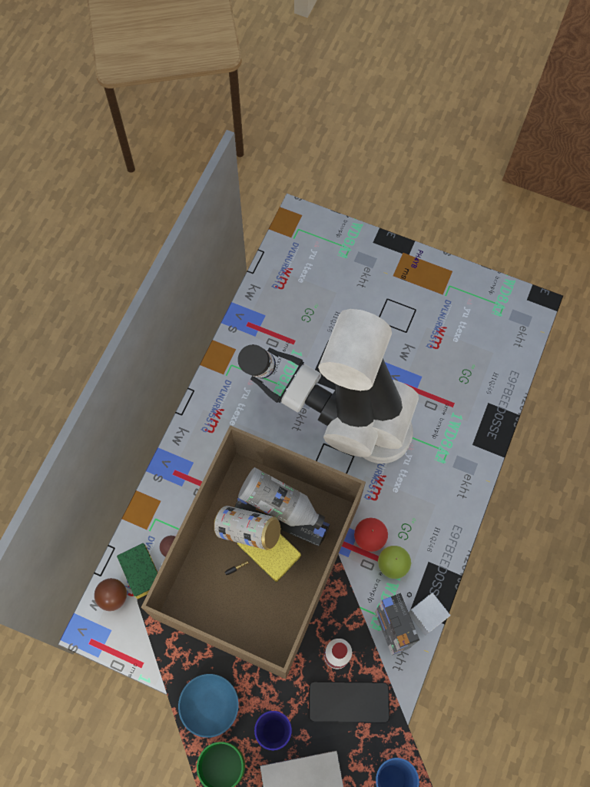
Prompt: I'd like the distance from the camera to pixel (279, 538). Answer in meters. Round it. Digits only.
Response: 1.8

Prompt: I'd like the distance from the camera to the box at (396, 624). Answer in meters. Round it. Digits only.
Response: 1.7

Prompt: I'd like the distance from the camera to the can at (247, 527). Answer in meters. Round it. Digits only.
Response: 1.8

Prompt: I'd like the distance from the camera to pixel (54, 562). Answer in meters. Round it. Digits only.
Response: 2.1

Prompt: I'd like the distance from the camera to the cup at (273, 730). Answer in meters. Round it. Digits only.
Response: 1.8

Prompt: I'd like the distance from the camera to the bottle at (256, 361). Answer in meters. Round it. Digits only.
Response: 1.8

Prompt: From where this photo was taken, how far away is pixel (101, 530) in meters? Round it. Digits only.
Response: 2.4

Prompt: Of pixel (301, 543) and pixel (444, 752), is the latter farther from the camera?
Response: Yes

